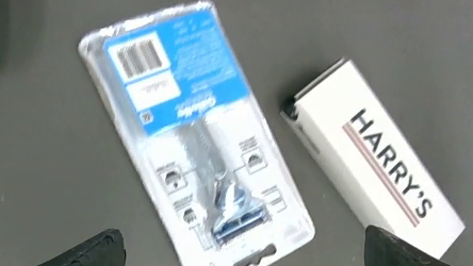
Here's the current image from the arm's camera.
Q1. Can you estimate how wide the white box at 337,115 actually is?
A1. 6 centimeters

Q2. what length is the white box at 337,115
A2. 17 centimeters

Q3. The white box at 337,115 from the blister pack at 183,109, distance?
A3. 11 centimeters

